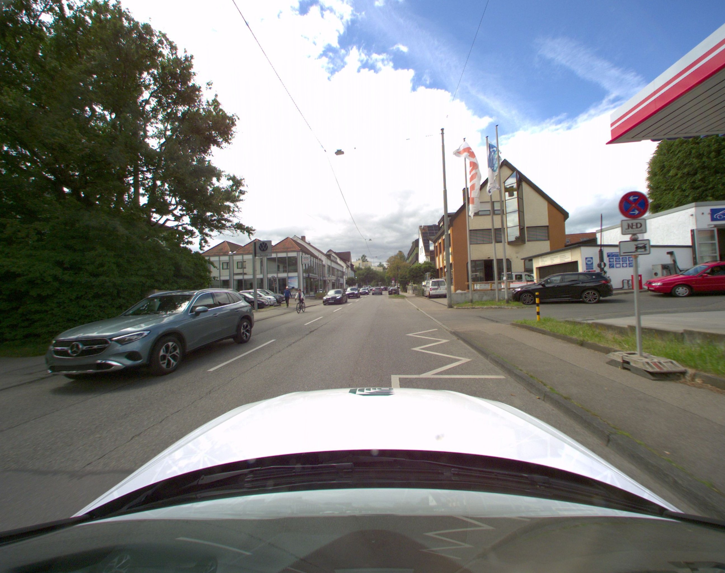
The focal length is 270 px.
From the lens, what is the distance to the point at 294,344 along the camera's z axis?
737cm

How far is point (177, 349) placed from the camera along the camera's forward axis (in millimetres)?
5475

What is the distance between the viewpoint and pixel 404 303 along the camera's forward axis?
926 inches

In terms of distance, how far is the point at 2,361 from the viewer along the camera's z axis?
6497mm

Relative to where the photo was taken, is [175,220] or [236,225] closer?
[175,220]

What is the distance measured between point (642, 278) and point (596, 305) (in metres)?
6.34

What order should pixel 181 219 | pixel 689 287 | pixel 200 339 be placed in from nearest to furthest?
1. pixel 200 339
2. pixel 181 219
3. pixel 689 287

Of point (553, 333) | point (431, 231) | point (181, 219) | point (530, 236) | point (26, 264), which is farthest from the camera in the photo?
point (431, 231)

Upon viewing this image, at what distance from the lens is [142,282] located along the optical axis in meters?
9.68

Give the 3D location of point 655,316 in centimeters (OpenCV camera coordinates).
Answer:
(863, 93, 814)

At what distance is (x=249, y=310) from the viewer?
845 centimetres

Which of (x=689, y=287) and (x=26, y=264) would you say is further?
(x=689, y=287)

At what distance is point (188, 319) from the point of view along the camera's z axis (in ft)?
19.0

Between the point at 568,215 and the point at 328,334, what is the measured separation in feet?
94.3

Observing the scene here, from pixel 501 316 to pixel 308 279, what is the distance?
108ft

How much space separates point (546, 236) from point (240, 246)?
43.6m

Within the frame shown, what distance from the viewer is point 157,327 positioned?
16.9 ft

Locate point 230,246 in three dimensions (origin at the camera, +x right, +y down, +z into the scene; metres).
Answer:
(-20.86, -5.67, 41.11)

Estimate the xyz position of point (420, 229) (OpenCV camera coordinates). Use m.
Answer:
(9.76, -10.02, 49.91)

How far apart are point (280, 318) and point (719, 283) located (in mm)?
20318

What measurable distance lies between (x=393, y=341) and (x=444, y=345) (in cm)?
138

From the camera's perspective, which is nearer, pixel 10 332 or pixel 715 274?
pixel 10 332

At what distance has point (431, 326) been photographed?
998 centimetres
